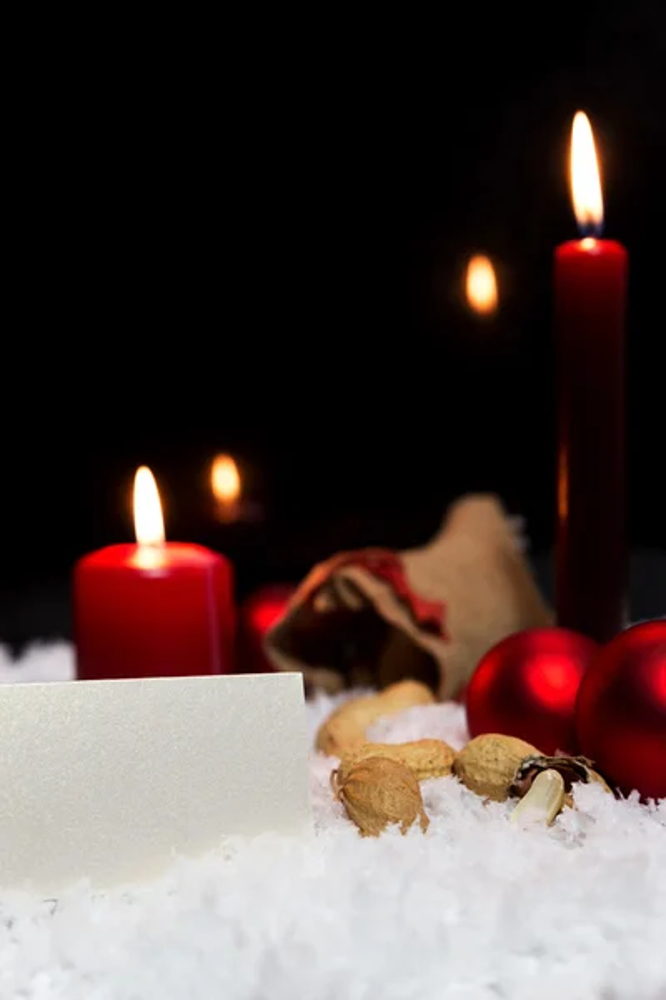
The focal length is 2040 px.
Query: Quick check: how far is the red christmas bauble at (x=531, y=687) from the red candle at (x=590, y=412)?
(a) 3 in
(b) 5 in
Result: (b) 5 in
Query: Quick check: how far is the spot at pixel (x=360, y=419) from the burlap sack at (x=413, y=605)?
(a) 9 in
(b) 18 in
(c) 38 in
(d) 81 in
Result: (a) 9 in
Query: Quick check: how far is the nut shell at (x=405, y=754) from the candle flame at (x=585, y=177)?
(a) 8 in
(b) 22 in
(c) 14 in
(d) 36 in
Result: (a) 8 in
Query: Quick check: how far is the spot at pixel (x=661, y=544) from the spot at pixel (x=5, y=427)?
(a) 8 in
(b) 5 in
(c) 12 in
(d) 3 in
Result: (c) 12 in
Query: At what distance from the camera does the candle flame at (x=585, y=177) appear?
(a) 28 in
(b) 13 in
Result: (a) 28 in
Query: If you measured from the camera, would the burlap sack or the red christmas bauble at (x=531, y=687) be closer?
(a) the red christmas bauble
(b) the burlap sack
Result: (a) the red christmas bauble
